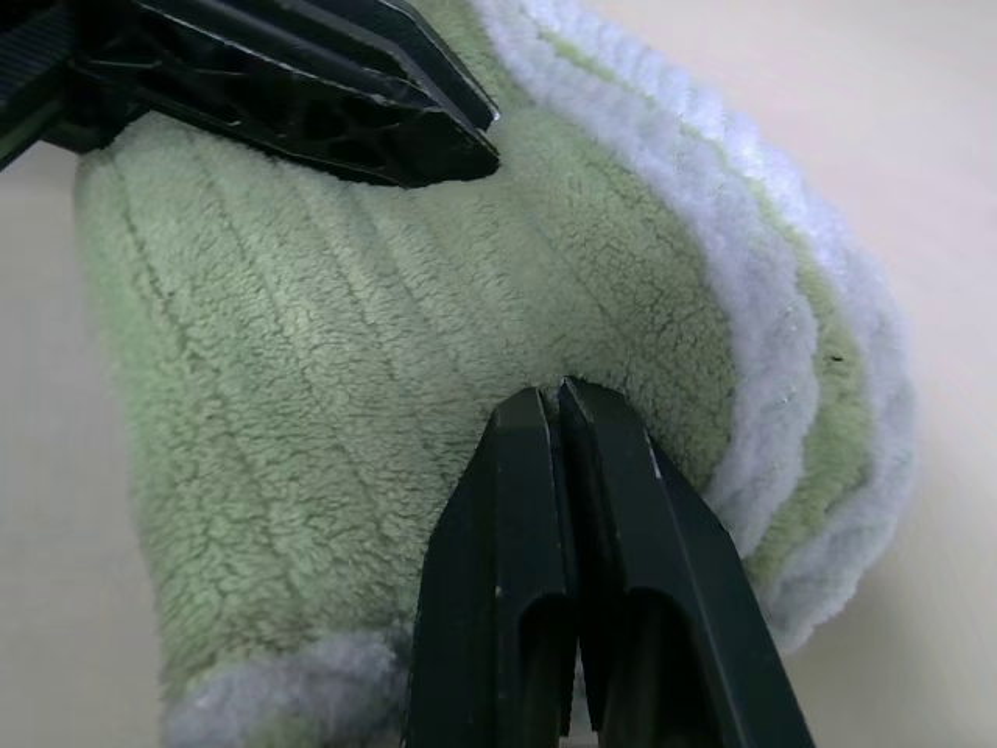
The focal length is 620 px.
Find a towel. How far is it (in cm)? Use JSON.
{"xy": [317, 335], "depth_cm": 9.4}
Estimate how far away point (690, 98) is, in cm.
10.6
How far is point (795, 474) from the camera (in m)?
0.07
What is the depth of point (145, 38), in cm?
9.7
